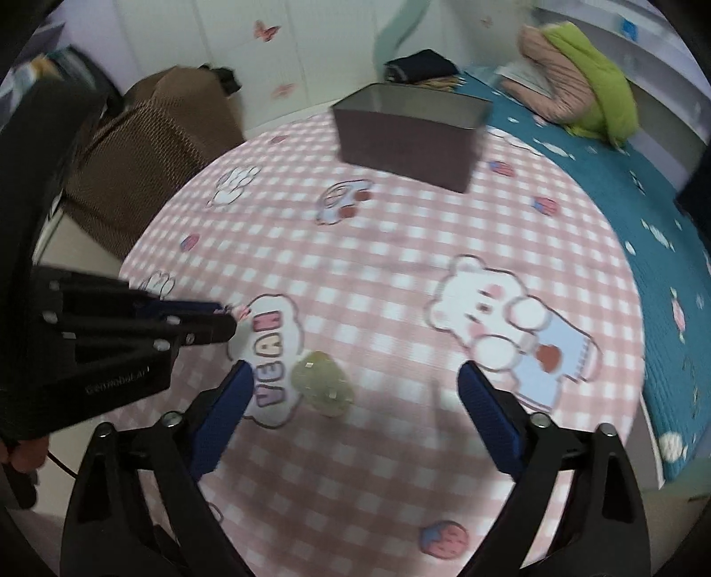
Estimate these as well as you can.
Is the green pendant near column 322, row 387 less than 9 cm away from where the picture was taken? Yes or no?
no

distance camera the surface at column 186, row 287
Measure in centimeters. Answer in a sentence.
Along the camera's viewing axis, the surface at column 186, row 287 is 21.9 cm out.

So how far away from us is the surface at column 412, row 243 in this picture, in centimeters? Answer in a sentence.
The camera sees the surface at column 412, row 243 at a depth of 20.5 cm.

What's the range from the camera to the surface at column 329, row 462, in centimeters? Answer in a sentence.
Seen from the camera, the surface at column 329, row 462 lies at a depth of 13.3 cm.

How far is the surface at column 186, row 287 from the green pendant near column 322, row 387, in centimeters? Answer in a sentence.
The Euclidean distance from the surface at column 186, row 287 to the green pendant near column 322, row 387 measures 16.1 cm.

How far apart are the surface at column 214, row 283 and the surface at column 185, row 228 in real space, point to point, in centimeters? Answer in a sentence.
The distance of the surface at column 214, row 283 from the surface at column 185, row 228 is about 11.4 cm.

what's the real distance the surface at column 329, row 462 to the surface at column 481, row 346
Measure in centimeters. Answer in a sentence.
The estimated distance from the surface at column 481, row 346 to the surface at column 329, row 462 is 11.5 cm.

